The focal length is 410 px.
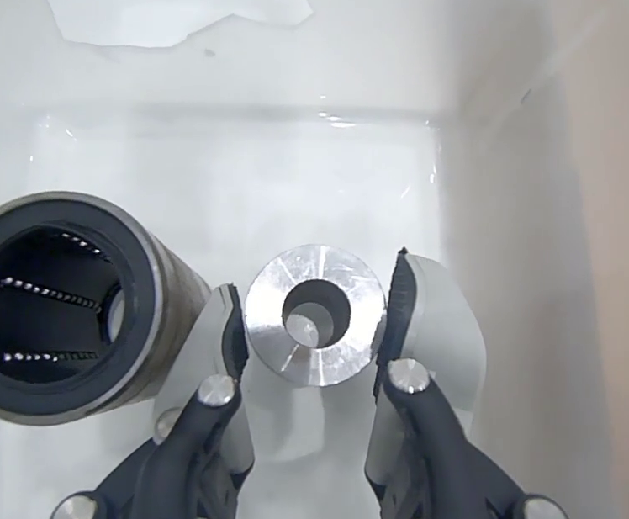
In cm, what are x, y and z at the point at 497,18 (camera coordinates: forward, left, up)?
(12.5, -5.7, 7.6)

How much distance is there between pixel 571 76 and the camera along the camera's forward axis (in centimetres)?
9.9

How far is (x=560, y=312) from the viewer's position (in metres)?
0.100

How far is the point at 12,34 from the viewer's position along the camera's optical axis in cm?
13.3

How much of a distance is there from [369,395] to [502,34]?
0.133m

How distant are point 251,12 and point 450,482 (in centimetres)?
13.8

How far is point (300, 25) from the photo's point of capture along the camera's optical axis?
0.133m

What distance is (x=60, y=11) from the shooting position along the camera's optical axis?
12.6cm

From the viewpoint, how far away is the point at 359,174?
0.563 ft

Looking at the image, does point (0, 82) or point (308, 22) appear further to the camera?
point (0, 82)

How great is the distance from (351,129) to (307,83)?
0.027 meters

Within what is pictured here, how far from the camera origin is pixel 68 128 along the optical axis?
171mm

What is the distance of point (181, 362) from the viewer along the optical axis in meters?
0.097

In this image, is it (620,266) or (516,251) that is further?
(516,251)

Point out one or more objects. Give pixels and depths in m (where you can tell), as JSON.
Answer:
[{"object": "silver metal bushing", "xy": [316, 319]}, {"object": "larger steel linear bearing", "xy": [45, 305], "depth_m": 0.114}]

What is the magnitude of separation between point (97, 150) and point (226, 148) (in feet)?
0.175

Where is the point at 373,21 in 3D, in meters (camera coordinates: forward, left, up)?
(0.131, -0.018, 0.076)

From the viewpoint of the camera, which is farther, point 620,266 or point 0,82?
point 0,82
